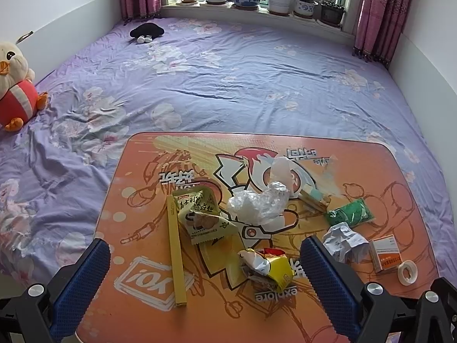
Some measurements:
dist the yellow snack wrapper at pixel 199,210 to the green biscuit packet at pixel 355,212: 9.4 inches
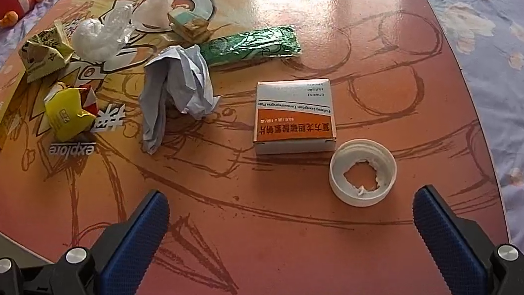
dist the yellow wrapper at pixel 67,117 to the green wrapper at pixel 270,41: 6.9 inches
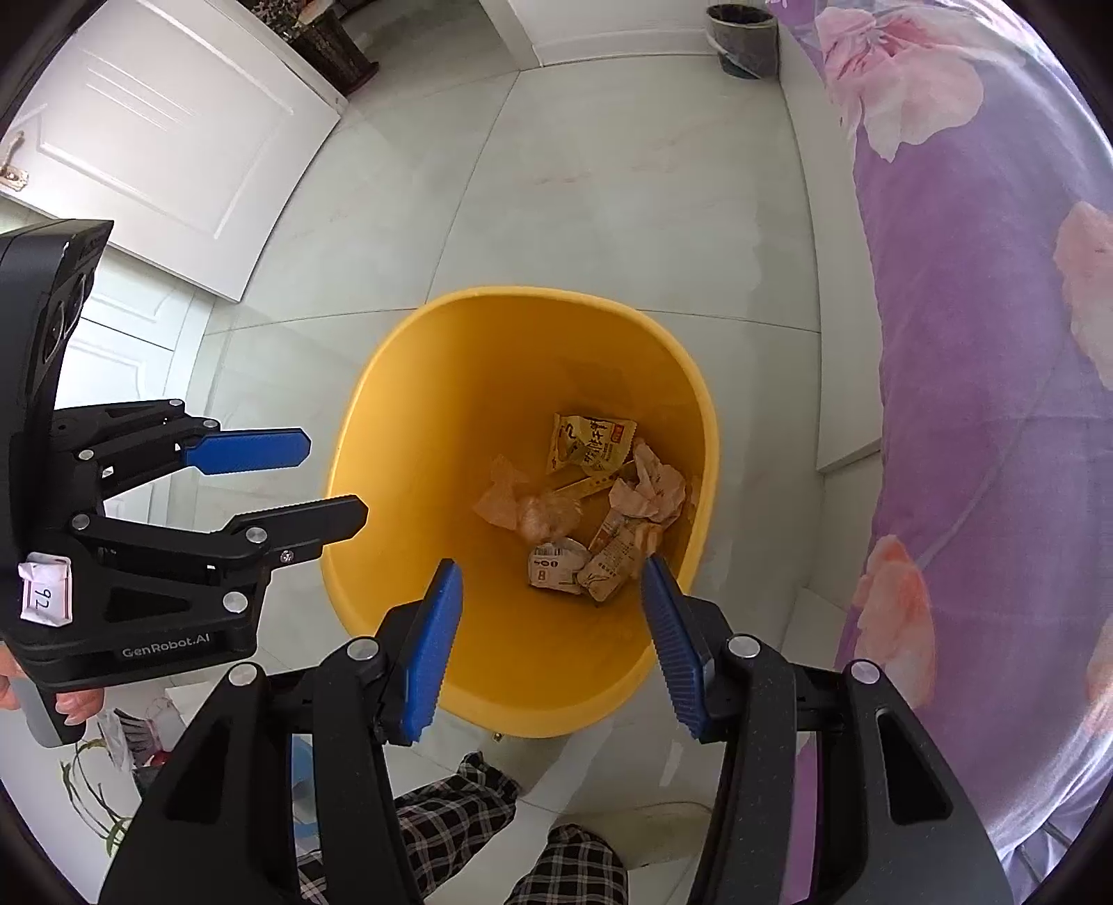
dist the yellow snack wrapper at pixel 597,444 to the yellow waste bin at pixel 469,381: 5.2 inches
